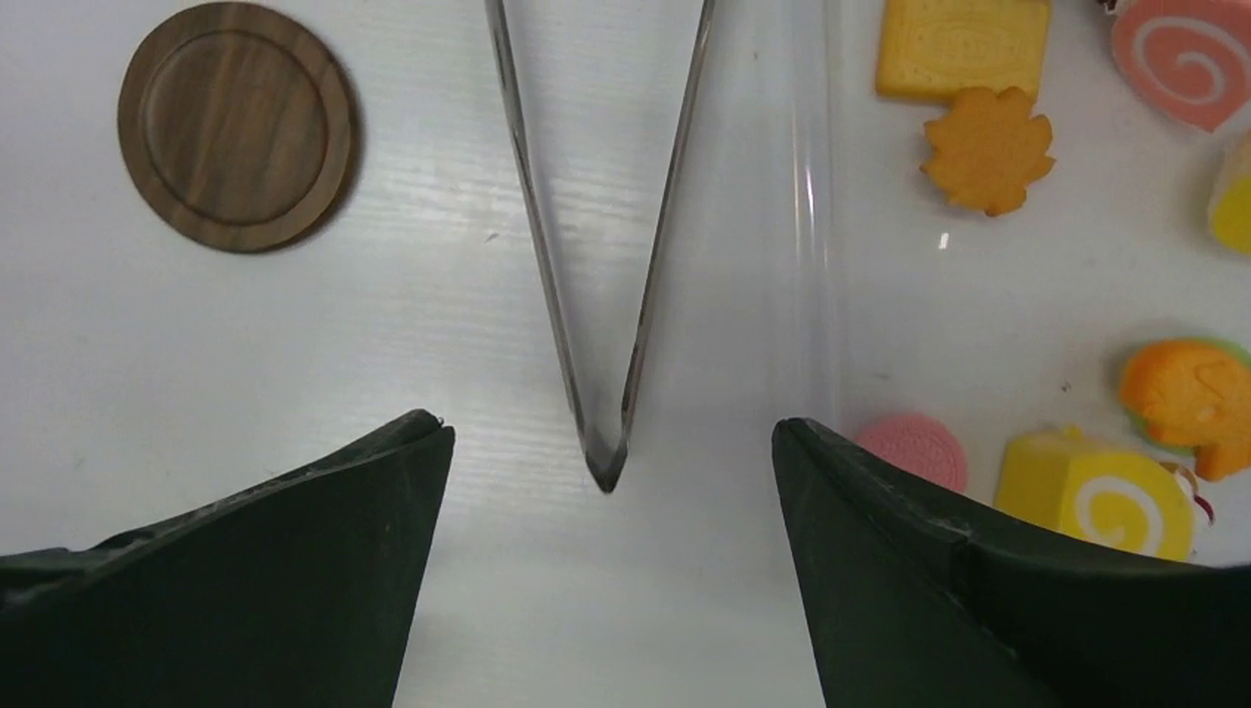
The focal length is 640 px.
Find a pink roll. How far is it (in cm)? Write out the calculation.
Location: (905, 438)
Edge pixels: (873, 424), (966, 466)
Apparent size = √((966 - 873)² + (466 - 424)²) = 102 px
Actual size ≈ 3.8 cm
Distance = focal length × actual size / apparent size = 640 × 3.8 / 102 = 23.8 cm
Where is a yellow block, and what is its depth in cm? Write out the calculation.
Location: (958, 43)
Edge pixels: (879, 50), (1043, 50)
Apparent size = 1043 - 879 = 164 px
Actual size ≈ 5.5 cm
Distance = focal length × actual size / apparent size = 640 × 5.5 / 164 = 21.5 cm
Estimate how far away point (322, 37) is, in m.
0.23
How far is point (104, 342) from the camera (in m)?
0.25
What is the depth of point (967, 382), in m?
0.24
